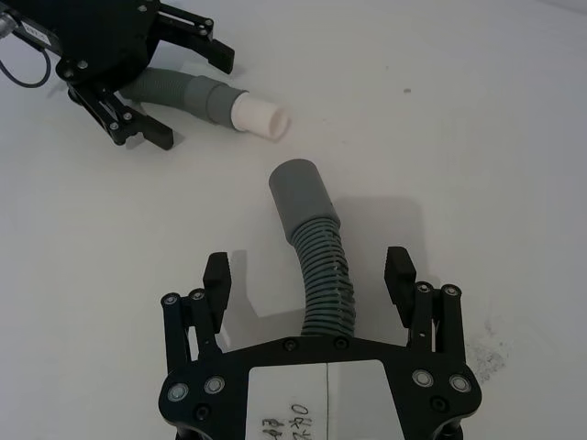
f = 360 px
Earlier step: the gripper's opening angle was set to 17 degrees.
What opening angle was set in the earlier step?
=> The opening angle was set to 17 degrees.
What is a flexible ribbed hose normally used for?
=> It is normally used to carry air or liquid from one place to another.
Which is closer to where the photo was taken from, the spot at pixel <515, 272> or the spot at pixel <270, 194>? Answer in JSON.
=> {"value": "spot at pixel <515, 272>"}
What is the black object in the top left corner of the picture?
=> It is another robotic gripper with two fingers.
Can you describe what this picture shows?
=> Two black robotic grippers are over a pale surface, each near a grey-green tube, and the nearer tube is ribbed with a smooth grey end.
